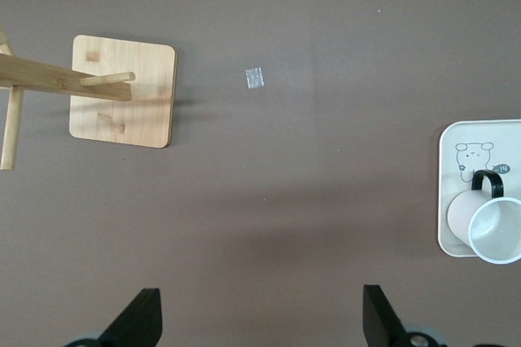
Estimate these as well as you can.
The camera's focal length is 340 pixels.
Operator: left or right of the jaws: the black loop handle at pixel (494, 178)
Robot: right
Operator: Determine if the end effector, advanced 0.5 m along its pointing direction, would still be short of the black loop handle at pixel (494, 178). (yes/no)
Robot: No
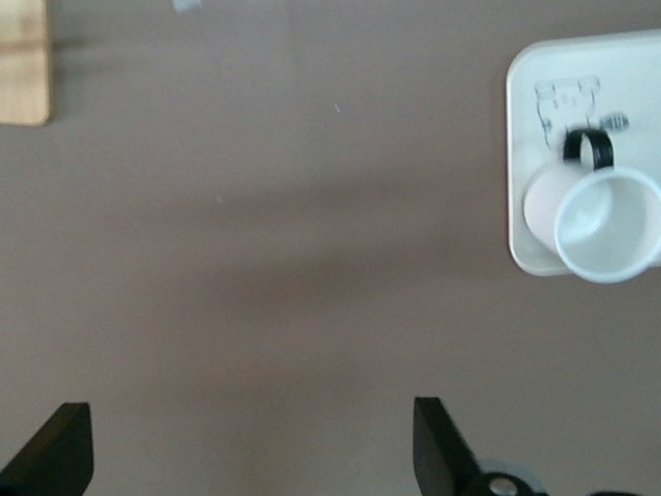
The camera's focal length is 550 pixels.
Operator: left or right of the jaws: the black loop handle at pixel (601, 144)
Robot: right
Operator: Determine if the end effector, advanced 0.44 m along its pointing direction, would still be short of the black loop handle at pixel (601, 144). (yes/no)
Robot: No
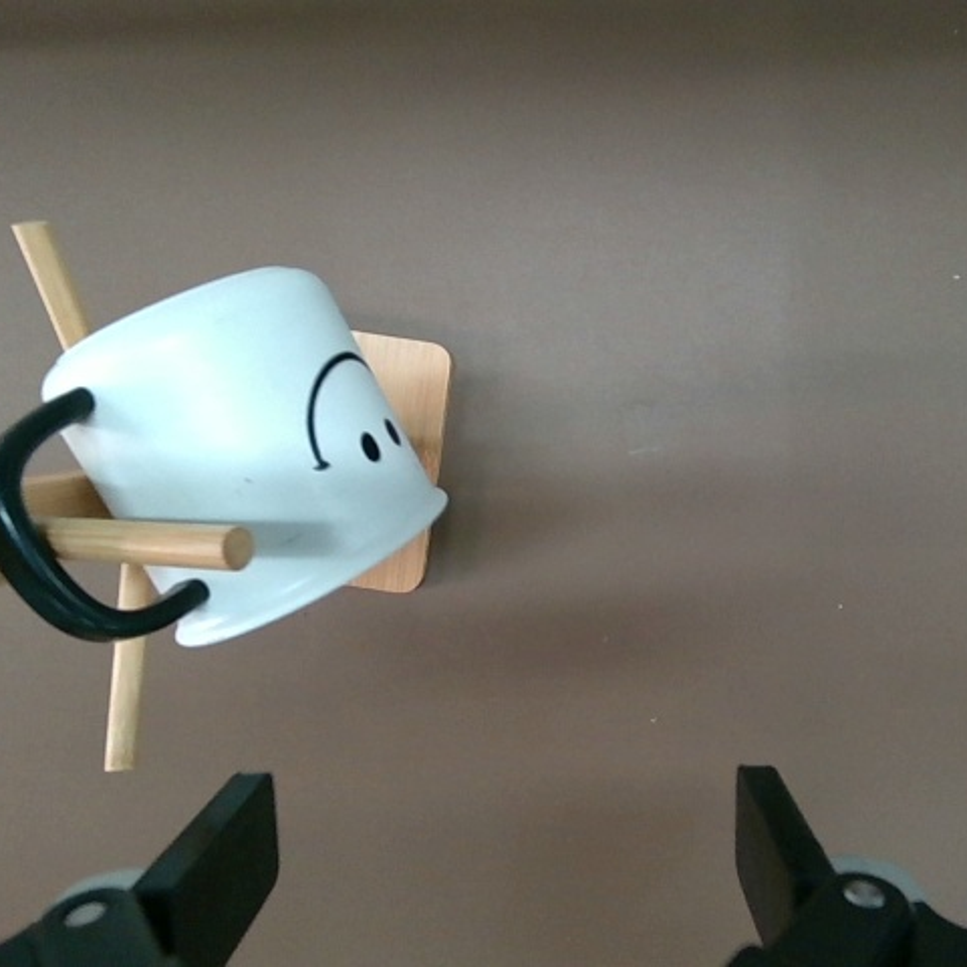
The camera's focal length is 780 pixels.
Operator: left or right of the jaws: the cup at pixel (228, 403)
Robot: left
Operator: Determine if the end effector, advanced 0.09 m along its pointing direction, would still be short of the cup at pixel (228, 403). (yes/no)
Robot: No
